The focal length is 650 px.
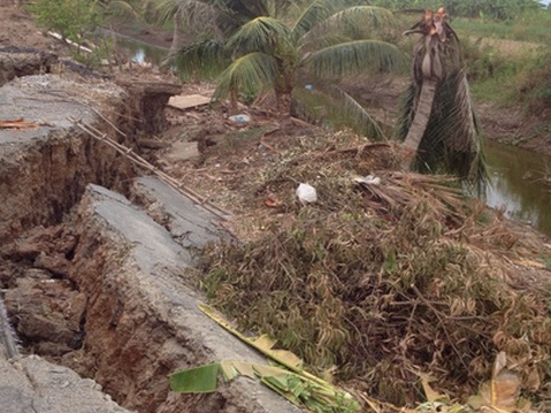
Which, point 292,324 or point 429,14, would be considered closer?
point 292,324

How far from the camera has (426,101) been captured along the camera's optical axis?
1050 cm

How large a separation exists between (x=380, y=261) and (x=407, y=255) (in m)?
0.30

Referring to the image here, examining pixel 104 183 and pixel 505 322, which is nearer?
pixel 505 322

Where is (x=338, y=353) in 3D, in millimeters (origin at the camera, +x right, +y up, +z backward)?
(568, -1320, -5838)

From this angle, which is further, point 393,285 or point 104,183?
point 104,183

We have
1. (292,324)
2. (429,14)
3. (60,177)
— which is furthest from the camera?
(429,14)

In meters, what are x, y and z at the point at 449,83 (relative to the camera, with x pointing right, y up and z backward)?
(2.94, 2.09, -10.95)

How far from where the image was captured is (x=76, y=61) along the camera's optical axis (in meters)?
15.6

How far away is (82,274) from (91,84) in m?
6.41

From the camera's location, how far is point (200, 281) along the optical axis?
6442 millimetres

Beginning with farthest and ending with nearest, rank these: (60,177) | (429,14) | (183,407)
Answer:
(429,14) > (60,177) > (183,407)

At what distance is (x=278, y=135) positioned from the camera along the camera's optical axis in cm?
1258

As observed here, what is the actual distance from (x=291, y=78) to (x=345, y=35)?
1330mm

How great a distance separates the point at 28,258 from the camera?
21.9ft

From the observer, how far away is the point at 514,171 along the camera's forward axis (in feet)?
63.9

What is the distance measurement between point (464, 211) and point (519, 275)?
6.74 ft

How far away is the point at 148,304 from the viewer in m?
5.23

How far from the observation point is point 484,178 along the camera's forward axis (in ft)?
38.2

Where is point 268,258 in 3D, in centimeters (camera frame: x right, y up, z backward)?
(-7, -53, -670)

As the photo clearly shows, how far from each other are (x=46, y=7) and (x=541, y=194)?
551 inches

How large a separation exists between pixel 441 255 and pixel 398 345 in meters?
1.13

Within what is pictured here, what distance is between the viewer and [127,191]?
948 centimetres
